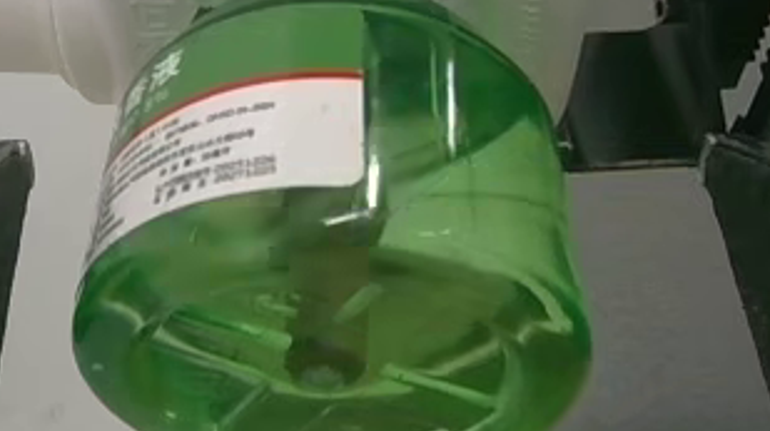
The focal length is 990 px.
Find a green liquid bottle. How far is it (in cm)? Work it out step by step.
Pixel: (330, 292)
Endpoints: (98, 229), (566, 229)
Apparent span = 566 - 98 = 468 px
True span ≈ 4.1 cm
Depth = focal length * true span / apparent span = 990 * 4.1 / 468 = 8.7 cm
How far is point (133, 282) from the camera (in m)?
0.084
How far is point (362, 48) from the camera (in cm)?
8.5
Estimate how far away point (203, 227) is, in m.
0.078
